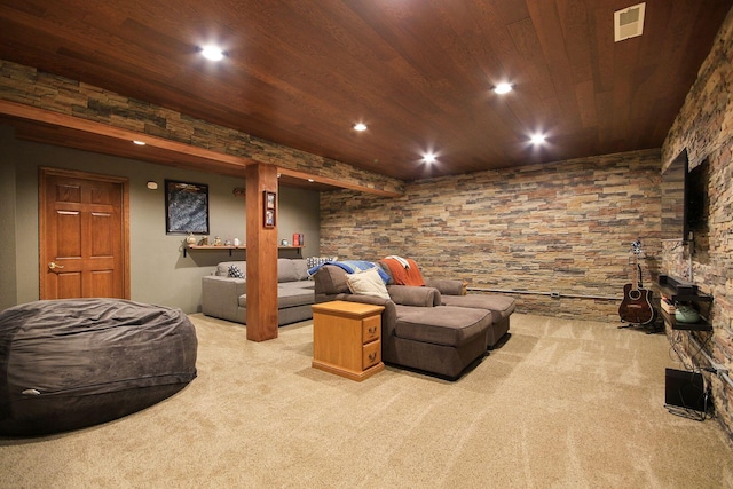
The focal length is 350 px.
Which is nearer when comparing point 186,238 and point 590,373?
point 590,373

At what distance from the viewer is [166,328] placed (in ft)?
9.09

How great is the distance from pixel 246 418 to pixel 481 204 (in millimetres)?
5030

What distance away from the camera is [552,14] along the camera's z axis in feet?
6.44

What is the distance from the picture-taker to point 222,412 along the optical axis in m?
2.40

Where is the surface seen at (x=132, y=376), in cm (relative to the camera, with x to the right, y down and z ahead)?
(-160, 90, 240)

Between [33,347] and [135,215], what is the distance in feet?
11.4

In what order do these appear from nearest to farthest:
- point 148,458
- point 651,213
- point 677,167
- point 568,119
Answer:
point 148,458 < point 677,167 < point 568,119 < point 651,213

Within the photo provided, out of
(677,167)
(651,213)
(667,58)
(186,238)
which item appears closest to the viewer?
(667,58)

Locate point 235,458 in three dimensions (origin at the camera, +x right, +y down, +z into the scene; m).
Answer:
(-0.71, 1.15, 1.89)

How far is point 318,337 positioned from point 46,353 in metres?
1.91

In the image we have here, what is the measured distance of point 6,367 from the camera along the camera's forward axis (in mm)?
2098

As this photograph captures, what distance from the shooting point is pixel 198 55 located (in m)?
2.38

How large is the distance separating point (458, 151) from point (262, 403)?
3.92 metres

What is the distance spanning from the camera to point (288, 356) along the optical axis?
3.60 meters

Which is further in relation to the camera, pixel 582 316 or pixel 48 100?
pixel 582 316

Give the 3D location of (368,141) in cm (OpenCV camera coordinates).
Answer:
(2, -129, 439)

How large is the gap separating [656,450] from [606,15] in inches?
96.7

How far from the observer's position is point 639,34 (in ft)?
7.07

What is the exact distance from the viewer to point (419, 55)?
2379 mm

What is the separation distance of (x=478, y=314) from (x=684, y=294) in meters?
1.51

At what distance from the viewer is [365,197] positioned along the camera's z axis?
7.53 meters
